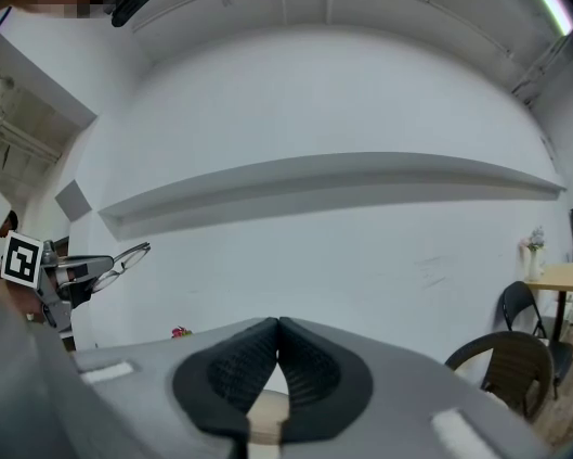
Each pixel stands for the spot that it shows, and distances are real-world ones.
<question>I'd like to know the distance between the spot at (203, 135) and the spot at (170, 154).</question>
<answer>0.173 metres</answer>
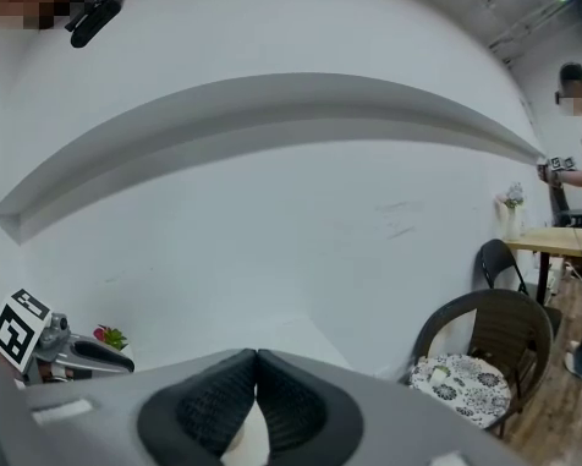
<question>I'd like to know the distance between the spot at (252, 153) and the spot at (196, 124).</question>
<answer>0.224 metres</answer>
